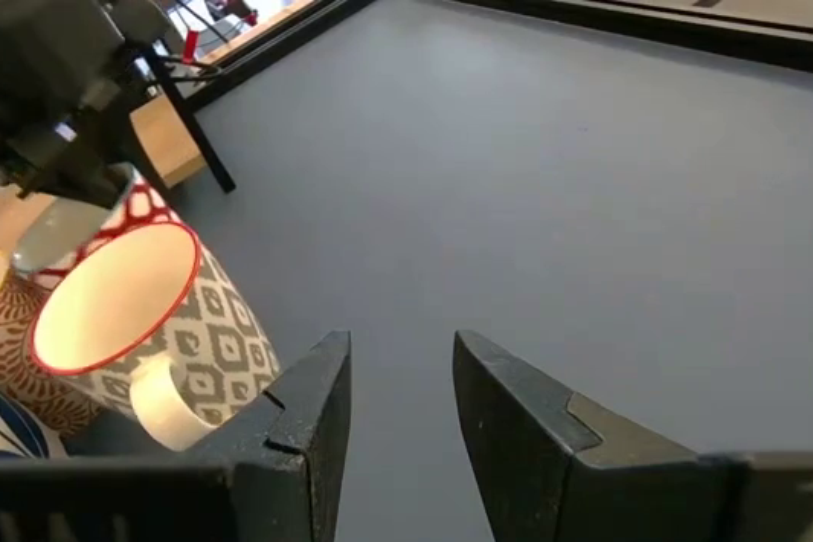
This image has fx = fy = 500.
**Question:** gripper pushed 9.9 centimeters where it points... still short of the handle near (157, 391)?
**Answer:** no

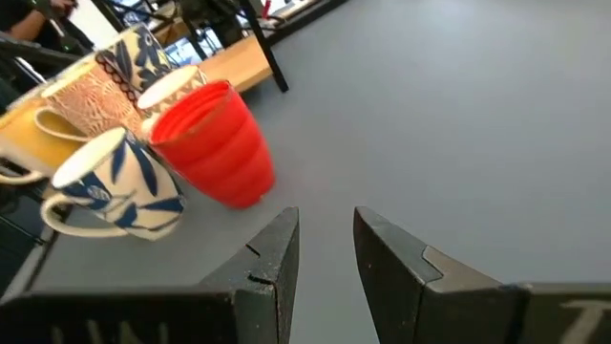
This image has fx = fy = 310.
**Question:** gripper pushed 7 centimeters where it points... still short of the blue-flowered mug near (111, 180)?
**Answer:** yes

